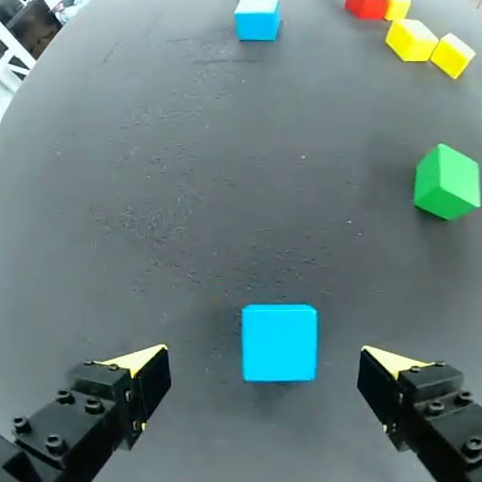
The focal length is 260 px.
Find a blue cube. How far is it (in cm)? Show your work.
Pixel: (280, 332)
Edge pixels: (242, 343), (316, 343)
Span in the image = 316 - 242 = 74 px
Real span: about 3.0 cm
Distance from the camera = focal length * real span / span in the image = 260 * 3.0 / 74 = 10.5 cm
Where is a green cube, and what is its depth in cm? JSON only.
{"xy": [446, 179], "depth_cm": 11.1}
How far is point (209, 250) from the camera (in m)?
0.14
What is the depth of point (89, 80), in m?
0.17
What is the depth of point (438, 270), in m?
0.13
